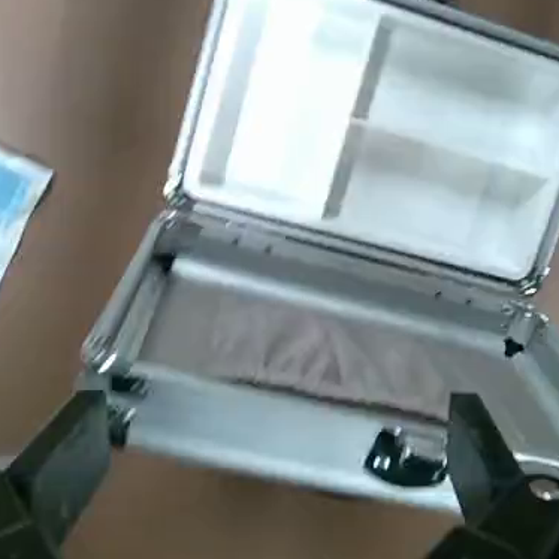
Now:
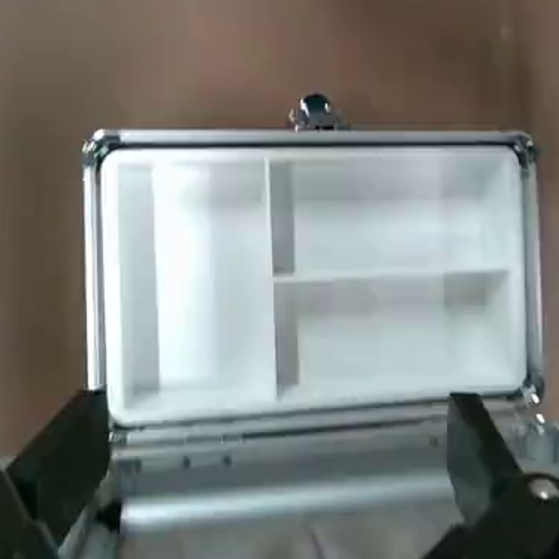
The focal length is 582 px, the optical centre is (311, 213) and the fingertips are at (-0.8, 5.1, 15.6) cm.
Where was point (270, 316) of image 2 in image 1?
[337, 150]
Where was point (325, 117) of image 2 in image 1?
out of view
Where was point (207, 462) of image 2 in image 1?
[252, 246]
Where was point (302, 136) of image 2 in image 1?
[415, 1]
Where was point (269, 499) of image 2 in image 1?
[294, 289]
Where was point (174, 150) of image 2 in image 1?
out of view
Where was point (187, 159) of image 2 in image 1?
out of view
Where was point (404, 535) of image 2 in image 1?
[399, 355]
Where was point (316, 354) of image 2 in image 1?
[361, 196]
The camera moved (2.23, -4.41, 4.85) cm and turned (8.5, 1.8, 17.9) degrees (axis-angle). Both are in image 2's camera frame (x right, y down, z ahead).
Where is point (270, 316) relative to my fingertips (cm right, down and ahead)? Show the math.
Match in image 1: (337, 150)
Lens distortion: small
With the camera's turn undone = (337, 150) rotated by (-8.5, -1.8, -17.9) degrees = (312, 233)
Shift in y = 233 - 316 = -83 px
Pixels from centre = 233 - 213 = 20 px
Depth = (focal length * move down - pixels from centre * move ahead) / shift = (582 * (-4.41) - 20 * 4.85) / (-83) = (-2566.62 - 97) / (-83) = -2663.62 / (-83) = 32.1 cm
Right of the camera = (x - centre x) * depth / focal length = (270 - 311) * 32.1 / 582 = -2.3 cm
Down from the camera = (y - centre y) * depth / focal length = (316 - 213) * 32.1 / 582 = 5.7 cm
Offset = (right, down, depth) - fingertips = (-2.3, 5.7, 32.1) - (-0.8, 5.1, 15.6) = (-1.5, 0.6, 16.5) cm
Is that point where the fingertips would close? no
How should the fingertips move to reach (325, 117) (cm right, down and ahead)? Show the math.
Match in image 1: out of view, so can't triangulate
Depth by eye ≈ 32.9 cm
Right of the camera = (x - centre x) * depth / focal length = (325 - 311) * 32.9 / 582 = 0.8 cm
Down from the camera = (y - centre y) * depth / focal length = (117 - 213) * 32.9 / 582 = -5.4 cm
Offset = (right, down, depth) - fingertips = (0.8, -5.4, 32.9) - (-0.8, 5.1, 15.6) = (1.6, -10.5, 17.3) cm
Is that point where the fingertips would close? no
